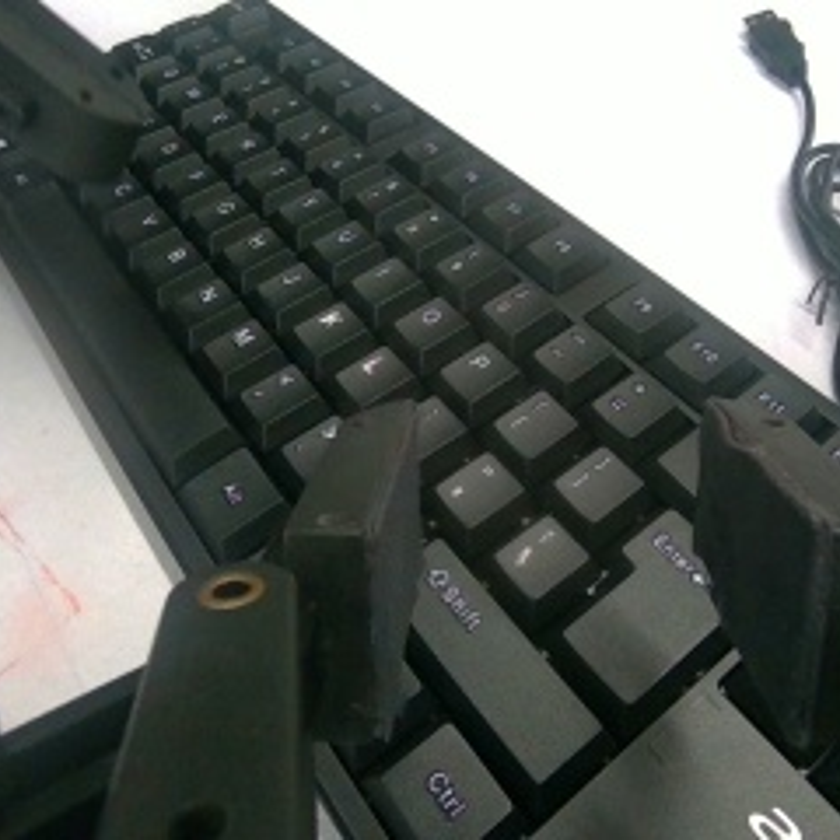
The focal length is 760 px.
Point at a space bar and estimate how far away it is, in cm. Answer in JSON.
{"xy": [176, 418], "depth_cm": 16.7}
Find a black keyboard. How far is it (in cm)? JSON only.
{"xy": [316, 271], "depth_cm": 19.7}
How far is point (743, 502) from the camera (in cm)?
8.6
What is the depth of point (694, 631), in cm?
13.1
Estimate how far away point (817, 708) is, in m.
0.076
